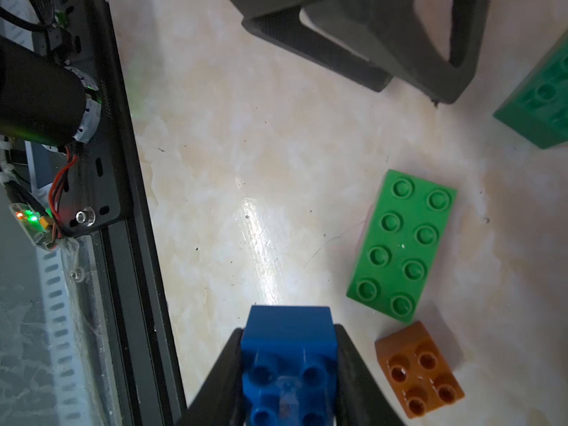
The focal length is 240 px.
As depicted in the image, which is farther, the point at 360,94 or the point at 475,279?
the point at 360,94

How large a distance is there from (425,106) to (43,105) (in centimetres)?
26.6

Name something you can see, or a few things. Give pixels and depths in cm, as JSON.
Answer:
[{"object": "light green brick", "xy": [402, 245], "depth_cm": 12.2}, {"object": "worktop", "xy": [252, 147], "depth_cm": 18.2}, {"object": "small brown brick", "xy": [418, 372], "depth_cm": 12.9}, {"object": "dark blue brick", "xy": [289, 354], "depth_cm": 7.9}]

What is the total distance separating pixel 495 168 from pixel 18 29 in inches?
17.84

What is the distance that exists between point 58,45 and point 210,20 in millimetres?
149

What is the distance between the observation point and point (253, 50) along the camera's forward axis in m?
0.18

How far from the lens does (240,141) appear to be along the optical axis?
0.607ft

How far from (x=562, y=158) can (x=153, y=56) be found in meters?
0.30

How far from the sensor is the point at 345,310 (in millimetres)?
160

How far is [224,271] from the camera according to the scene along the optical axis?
0.18m

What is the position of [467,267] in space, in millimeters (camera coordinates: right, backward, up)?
(110, -141, -31)

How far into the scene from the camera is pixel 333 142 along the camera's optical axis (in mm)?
165

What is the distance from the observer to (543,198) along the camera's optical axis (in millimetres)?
132

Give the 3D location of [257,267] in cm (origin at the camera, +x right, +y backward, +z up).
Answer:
(-2.0, -17.8, -3.7)

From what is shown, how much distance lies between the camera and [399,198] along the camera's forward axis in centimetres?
12.2

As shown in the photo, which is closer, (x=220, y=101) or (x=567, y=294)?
(x=567, y=294)

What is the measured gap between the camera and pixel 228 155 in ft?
0.62

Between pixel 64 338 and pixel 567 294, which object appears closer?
pixel 567 294
